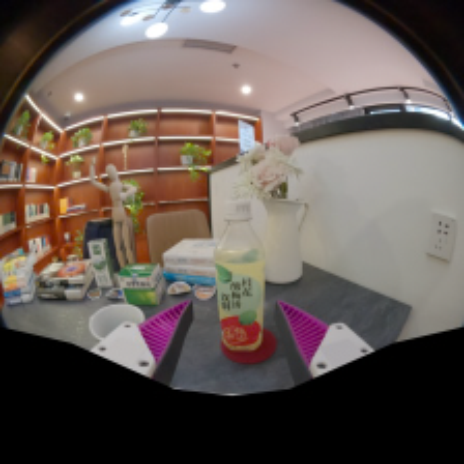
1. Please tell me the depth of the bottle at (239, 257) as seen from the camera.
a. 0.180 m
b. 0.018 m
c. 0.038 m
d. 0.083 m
a
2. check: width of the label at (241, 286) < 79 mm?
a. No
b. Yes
b
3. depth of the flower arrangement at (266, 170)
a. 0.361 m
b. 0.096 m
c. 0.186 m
a
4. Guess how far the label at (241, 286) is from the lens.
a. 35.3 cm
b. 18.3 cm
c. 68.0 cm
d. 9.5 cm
b
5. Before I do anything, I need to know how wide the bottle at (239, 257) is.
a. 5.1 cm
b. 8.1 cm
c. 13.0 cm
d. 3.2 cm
a
